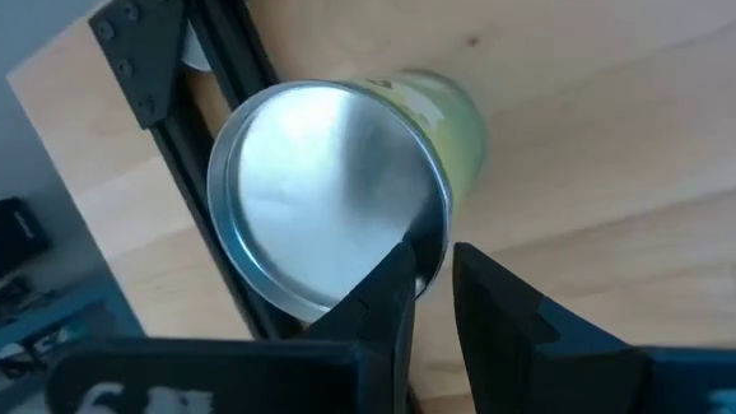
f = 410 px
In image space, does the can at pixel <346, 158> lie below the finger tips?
No.
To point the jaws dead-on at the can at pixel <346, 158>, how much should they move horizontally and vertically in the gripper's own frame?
Left by 23 millimeters and up by 25 millimeters.
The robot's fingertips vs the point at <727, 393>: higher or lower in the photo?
Higher.
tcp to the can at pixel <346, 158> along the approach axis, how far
Roughly 11 millimeters.
